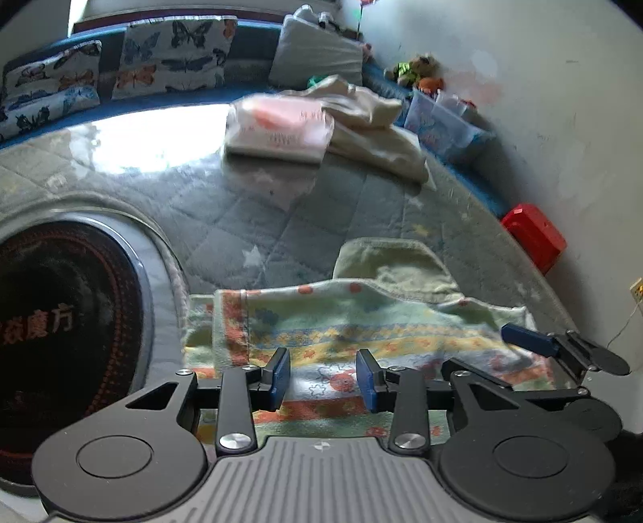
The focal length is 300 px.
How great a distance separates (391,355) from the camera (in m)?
0.19

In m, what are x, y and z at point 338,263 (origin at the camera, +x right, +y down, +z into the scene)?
(0.012, -0.016, 0.240)

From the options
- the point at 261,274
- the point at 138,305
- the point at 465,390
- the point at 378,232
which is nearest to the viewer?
the point at 465,390

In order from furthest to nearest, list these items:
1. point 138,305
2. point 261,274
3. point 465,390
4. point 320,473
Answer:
point 261,274
point 138,305
point 465,390
point 320,473

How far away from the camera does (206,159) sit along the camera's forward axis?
299 mm

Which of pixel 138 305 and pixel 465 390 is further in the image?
pixel 138 305

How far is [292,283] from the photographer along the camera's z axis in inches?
9.03

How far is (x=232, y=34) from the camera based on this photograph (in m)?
1.13

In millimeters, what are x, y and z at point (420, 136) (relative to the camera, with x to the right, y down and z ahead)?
(505, -768, 1370)

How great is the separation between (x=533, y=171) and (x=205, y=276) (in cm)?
156.5

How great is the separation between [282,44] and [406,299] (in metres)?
1.78

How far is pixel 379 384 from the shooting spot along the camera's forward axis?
0.10 meters

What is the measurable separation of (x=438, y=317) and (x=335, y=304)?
9.1cm

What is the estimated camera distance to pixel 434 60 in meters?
1.36

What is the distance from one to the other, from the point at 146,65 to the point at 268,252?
1542mm

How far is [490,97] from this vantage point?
119.3cm

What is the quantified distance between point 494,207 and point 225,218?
1.30 meters

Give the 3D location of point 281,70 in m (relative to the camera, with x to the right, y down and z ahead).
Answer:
(-0.240, -1.209, 1.377)

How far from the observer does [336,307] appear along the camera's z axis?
7.71 inches

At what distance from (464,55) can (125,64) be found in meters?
1.83

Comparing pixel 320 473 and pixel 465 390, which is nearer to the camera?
pixel 320 473

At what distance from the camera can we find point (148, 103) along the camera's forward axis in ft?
3.32

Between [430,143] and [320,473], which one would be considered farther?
[430,143]
